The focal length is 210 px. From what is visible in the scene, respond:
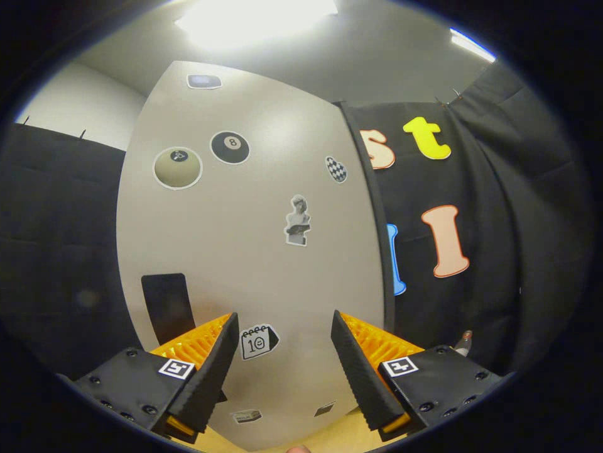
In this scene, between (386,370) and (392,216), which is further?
(392,216)

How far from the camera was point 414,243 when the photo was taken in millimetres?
642

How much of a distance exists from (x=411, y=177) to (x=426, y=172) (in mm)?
70

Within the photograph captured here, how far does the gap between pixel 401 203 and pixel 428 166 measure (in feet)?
0.720

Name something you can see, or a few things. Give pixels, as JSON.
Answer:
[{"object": "dark rectangular handle", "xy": [167, 307]}, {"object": "small calendar sticker", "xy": [258, 343]}, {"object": "shoe cabinet door", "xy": [251, 251]}, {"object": "bright ceiling lamp", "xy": [257, 15]}]

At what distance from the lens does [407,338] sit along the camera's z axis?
22.71 inches

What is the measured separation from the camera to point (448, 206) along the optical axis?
0.616 m

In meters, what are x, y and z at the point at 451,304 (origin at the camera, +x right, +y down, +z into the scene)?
(0.559, 0.314, 0.554)

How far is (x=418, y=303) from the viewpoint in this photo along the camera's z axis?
1.960ft

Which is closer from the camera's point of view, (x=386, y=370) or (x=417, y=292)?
(x=386, y=370)

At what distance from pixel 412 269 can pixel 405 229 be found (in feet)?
0.526

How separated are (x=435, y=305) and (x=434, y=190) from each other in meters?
0.479

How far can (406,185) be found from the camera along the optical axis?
0.683m

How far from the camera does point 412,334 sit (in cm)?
57.6

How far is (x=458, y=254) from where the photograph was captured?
0.577 metres

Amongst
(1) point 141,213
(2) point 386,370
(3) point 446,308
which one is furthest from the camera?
(3) point 446,308

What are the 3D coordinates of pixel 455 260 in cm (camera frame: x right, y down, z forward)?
(55.8, 12.9, 57.9)

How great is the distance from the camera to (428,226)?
63.5 cm
